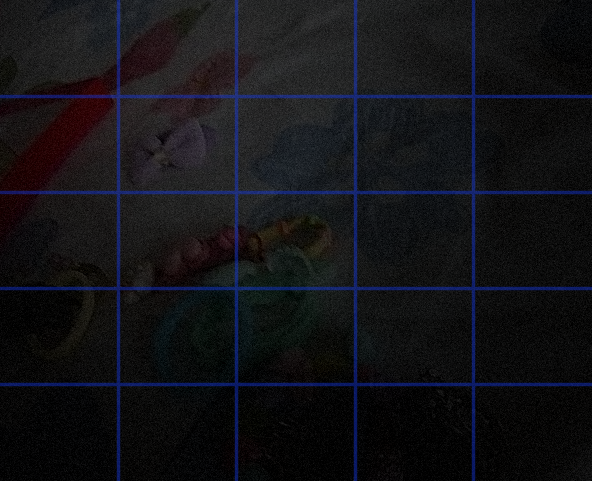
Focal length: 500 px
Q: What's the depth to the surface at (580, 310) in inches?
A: approx. 5.2 in
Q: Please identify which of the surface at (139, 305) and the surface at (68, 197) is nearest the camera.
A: the surface at (139, 305)
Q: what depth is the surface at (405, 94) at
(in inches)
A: approx. 9.3 in
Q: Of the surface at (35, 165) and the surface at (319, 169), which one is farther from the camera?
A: the surface at (35, 165)
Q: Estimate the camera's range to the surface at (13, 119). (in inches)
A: approx. 17.4 in
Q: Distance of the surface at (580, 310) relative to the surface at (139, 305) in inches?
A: approx. 6.4 in
